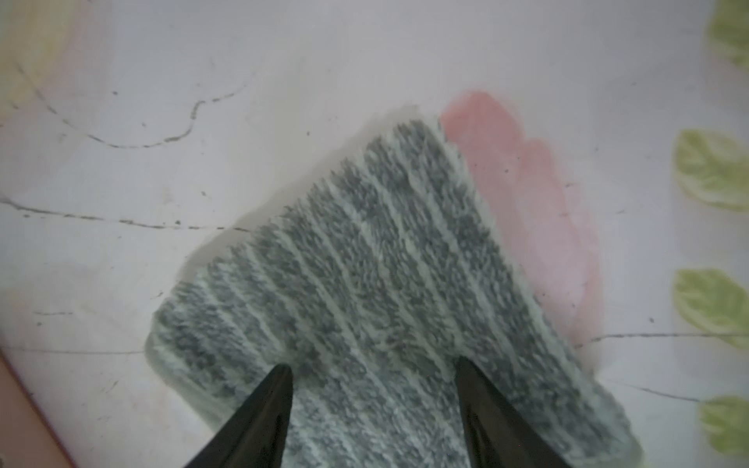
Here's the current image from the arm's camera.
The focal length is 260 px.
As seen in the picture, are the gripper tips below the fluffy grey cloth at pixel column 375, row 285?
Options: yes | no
yes
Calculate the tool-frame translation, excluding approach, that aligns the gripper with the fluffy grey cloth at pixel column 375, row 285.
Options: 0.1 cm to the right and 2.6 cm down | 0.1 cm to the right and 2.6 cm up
0.1 cm to the right and 2.6 cm up
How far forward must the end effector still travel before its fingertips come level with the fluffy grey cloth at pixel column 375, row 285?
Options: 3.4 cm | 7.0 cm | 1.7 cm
1.7 cm
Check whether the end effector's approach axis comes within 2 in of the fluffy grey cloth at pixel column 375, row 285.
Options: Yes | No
Yes
